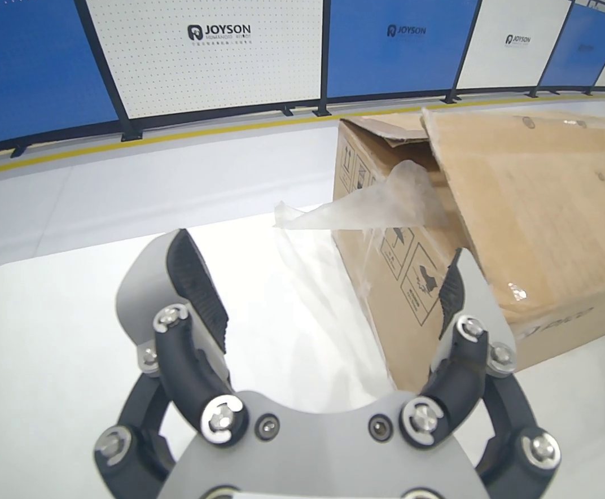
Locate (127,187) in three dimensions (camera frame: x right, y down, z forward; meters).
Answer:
(-0.985, -0.348, 1.550)

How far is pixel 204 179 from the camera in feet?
5.293

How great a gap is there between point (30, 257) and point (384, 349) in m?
1.561

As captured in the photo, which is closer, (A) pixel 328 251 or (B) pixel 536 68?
(A) pixel 328 251

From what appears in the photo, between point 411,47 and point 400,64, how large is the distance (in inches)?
5.94

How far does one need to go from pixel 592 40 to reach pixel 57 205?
548.2 centimetres

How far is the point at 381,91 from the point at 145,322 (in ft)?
9.485

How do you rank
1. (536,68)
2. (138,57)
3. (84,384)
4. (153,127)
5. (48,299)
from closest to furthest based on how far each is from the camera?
(84,384)
(48,299)
(138,57)
(153,127)
(536,68)

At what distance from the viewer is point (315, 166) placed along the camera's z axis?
1.713 meters

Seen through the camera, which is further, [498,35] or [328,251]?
[498,35]

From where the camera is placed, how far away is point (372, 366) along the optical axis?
0.260 m

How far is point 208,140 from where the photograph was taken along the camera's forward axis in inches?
77.54

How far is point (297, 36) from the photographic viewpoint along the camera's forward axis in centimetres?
188.4

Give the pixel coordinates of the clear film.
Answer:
(364, 206)

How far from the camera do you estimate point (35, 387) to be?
0.255 m

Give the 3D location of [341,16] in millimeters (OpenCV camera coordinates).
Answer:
(279, -1756, 1875)

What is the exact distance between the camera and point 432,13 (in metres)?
2.027

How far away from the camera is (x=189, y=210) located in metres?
1.414
